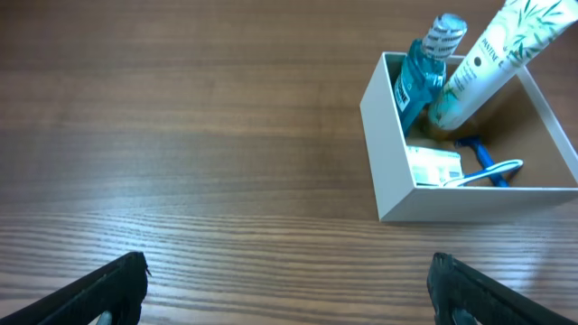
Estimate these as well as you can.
<question>How far does the point at (x=228, y=280) lie from the point of view of this shot?</question>
<answer>about 320 millimeters</answer>
<question>Estimate depth: the point at (x=389, y=188).</question>
<answer>about 332 millimeters</answer>
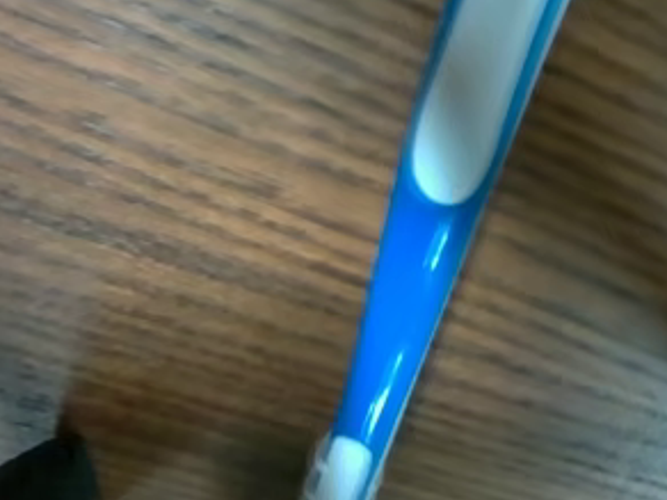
<question>How far does the point at (x=215, y=359) lie from the point of view of this shot?</question>
<answer>about 94 millimeters</answer>
<question>Estimate depth: the point at (x=368, y=224).</question>
<answer>about 83 millimeters</answer>
